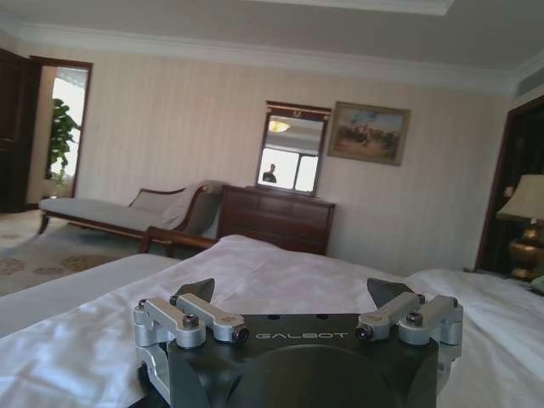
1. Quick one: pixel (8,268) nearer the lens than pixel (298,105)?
Yes
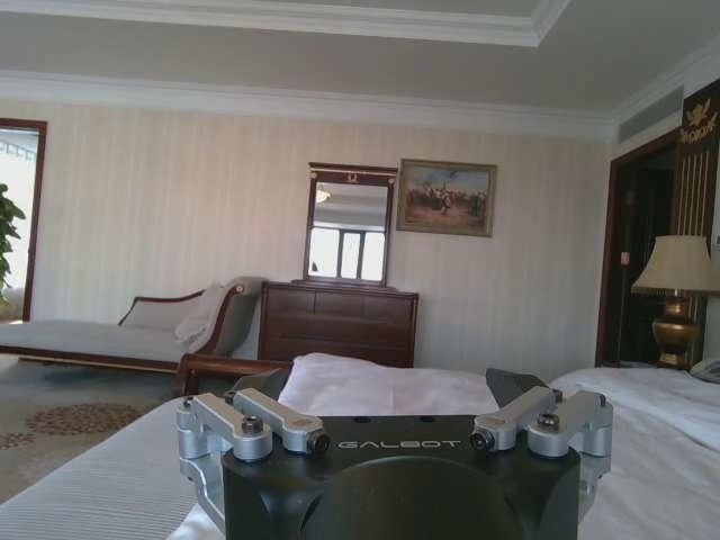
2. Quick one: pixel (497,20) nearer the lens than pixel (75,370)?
Yes
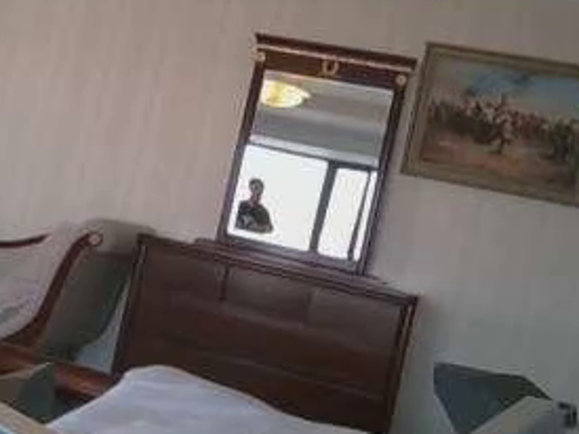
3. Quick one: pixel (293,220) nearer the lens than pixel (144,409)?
No
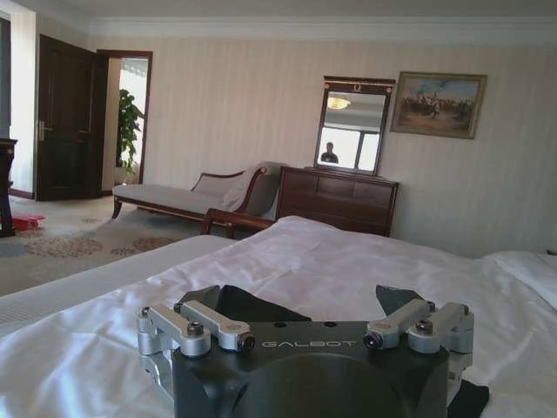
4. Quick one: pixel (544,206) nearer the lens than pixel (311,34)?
Yes
